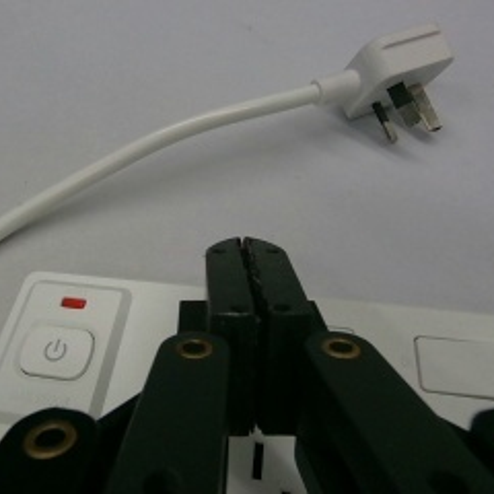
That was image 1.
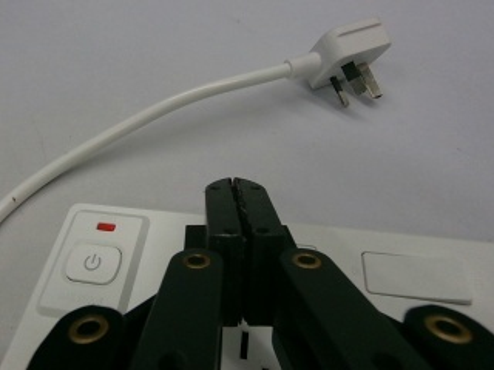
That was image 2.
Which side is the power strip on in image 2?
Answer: left
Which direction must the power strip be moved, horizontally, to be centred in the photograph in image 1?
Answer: right
